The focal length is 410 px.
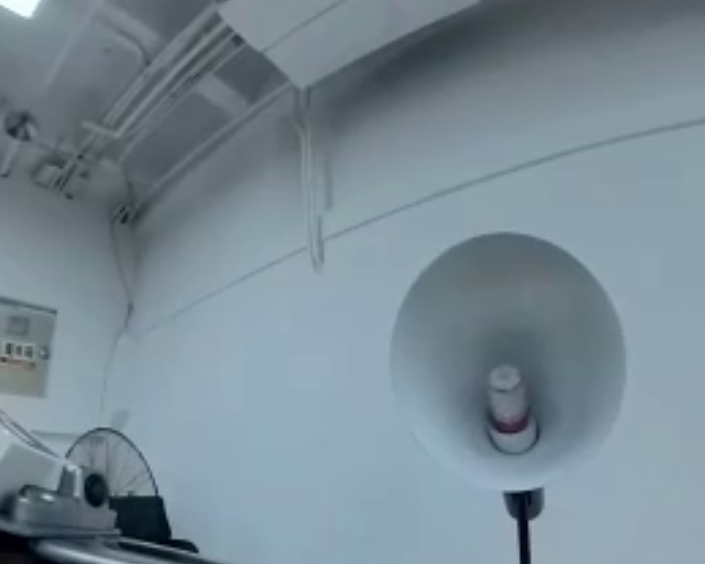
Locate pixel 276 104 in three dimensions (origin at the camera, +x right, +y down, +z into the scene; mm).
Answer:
(-405, -932, 2236)

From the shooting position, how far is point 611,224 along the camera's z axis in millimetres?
1047

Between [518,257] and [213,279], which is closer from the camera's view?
[518,257]

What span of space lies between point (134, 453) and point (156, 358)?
0.789 m

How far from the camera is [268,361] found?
1702mm

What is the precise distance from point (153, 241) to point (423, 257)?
7.006 ft

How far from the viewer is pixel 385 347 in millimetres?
1357

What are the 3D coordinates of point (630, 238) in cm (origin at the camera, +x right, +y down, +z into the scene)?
(73.9, -16.0, 99.9)

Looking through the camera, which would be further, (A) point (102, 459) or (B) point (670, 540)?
(A) point (102, 459)

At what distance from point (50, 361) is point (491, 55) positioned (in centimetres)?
279.2

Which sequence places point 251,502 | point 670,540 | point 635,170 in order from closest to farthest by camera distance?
point 670,540
point 635,170
point 251,502

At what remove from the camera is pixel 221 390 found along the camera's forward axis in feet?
6.036

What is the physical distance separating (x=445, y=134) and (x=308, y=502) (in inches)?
56.62

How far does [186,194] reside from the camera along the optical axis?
2716 millimetres

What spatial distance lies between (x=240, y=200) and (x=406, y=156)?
39.33 inches

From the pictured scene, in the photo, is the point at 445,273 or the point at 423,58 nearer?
the point at 445,273

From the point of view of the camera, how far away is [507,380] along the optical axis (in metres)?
0.254

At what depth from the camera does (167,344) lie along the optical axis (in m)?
2.296

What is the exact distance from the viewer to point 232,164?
96.12 inches

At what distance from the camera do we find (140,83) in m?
2.092

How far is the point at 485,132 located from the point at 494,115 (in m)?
0.076

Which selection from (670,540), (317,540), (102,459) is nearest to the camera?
(670,540)

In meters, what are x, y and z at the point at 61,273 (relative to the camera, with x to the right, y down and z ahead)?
(-1.872, -0.150, 2.530)
